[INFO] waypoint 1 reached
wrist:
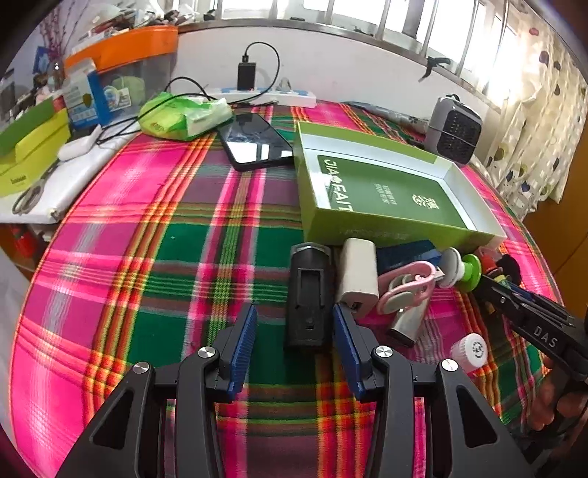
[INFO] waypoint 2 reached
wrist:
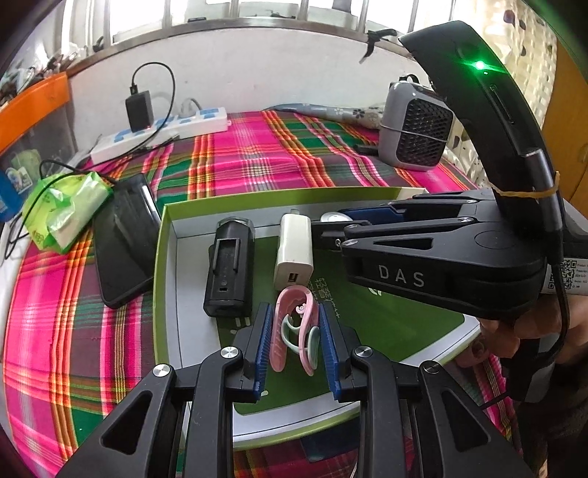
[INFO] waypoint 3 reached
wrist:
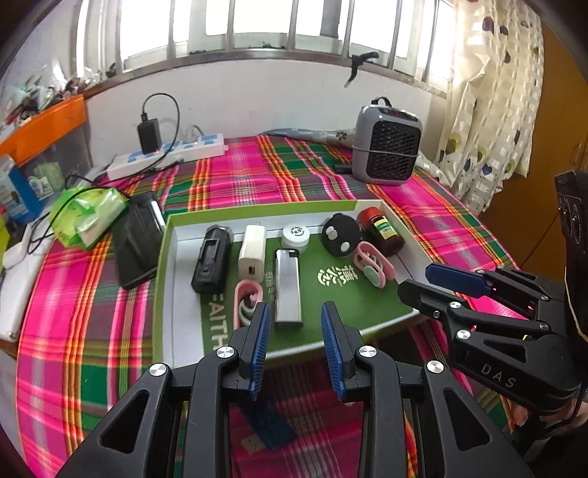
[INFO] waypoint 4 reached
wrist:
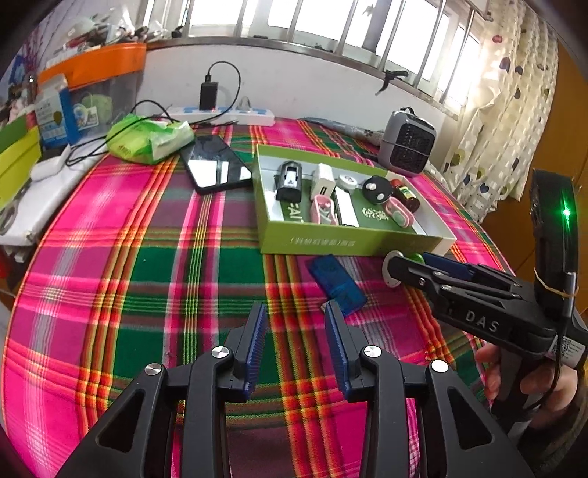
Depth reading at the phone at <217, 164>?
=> 270 millimeters
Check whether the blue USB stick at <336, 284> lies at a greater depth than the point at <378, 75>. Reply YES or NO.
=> NO
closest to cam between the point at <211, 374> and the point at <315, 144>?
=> The point at <211, 374>
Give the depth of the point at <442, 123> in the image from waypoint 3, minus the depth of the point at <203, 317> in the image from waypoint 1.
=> 430 millimeters
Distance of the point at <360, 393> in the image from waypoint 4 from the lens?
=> 65 millimeters
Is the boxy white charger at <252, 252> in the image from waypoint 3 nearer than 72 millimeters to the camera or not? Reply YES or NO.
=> NO
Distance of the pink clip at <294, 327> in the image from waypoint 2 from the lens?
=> 114 millimeters
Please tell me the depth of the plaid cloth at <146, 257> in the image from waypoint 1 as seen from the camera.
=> 143 millimeters
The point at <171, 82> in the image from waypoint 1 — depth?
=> 429 millimeters
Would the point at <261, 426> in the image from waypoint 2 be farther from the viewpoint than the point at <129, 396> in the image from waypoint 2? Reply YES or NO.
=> YES
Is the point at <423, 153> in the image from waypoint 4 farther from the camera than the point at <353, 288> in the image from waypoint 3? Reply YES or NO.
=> YES
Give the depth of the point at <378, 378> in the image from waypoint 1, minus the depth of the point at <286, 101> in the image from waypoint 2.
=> -354 millimeters
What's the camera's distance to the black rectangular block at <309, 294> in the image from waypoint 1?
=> 124 millimeters
